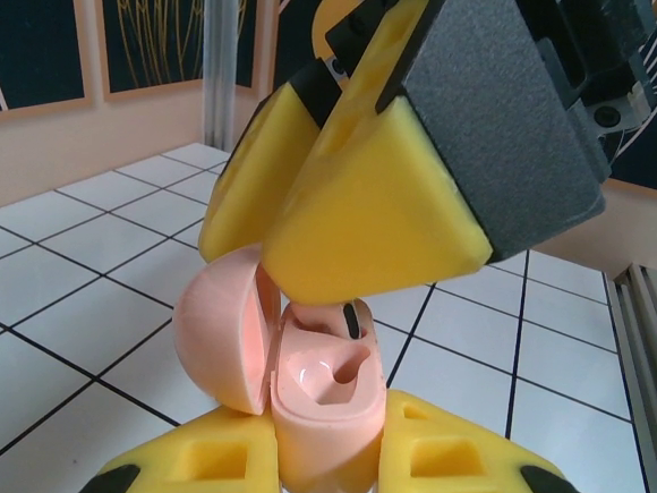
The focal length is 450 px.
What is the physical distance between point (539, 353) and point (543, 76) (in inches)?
16.90

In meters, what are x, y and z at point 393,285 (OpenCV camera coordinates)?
(0.012, 0.007, 0.082)

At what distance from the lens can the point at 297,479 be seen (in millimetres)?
73

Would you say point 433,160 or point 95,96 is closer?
point 433,160

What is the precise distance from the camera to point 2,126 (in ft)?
1.64

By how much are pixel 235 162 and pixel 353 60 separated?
0.05 metres

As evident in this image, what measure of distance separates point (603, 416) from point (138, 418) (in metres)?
0.38

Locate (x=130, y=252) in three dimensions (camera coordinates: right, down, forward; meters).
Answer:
(-0.220, 0.006, 0.490)

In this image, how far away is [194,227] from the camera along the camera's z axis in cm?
55.9

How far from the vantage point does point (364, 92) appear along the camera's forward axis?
8.5 cm

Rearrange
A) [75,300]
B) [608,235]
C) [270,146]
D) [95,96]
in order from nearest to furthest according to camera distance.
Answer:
[270,146], [75,300], [95,96], [608,235]

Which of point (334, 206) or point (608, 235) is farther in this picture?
point (608, 235)

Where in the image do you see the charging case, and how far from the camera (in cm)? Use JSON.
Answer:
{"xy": [323, 416], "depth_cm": 7.0}

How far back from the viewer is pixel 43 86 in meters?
0.53

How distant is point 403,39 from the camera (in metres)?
0.08

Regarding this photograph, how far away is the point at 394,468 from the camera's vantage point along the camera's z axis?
0.06 m

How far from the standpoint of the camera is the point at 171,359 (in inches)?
14.39

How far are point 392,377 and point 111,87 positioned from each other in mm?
548
